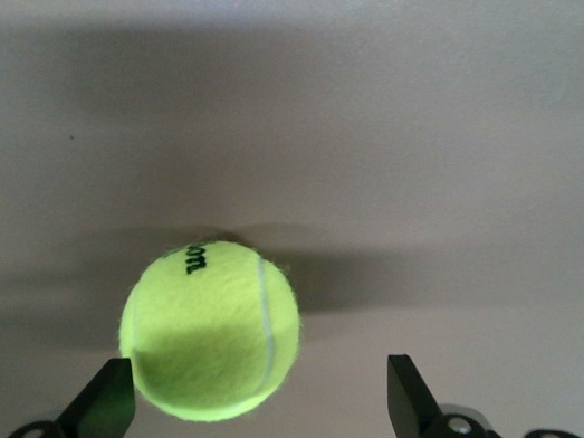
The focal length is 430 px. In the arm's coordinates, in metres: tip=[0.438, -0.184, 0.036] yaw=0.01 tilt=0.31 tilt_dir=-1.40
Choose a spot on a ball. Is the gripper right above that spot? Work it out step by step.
Ball: pixel (208, 335)
Spot straight below the gripper: (261, 364)
Error right in the picture ≈ -0.017 m
Error up in the picture ≈ 0.024 m
Picture right, in the arm's axes = (cos(yaw), sin(yaw)) = (cos(0.01), sin(0.01)) = (1.000, 0.010)
Picture up, in the arm's axes = (-sin(yaw), cos(yaw)) = (-0.010, 1.000)
Move = error right × picture right + error up × picture up = -0.017 × (1.000, 0.010) + 0.024 × (-0.010, 1.000) = (-0.017, 0.024) m
Goal = tip + move = (0.438, -0.184) + (-0.017, 0.024) = (0.421, -0.160) m
Distance to move = √((-0.017)² + 0.024²) = 0.029 m
Lined up (within 0.02 m)? 0.029 ≥ 0.02, so no
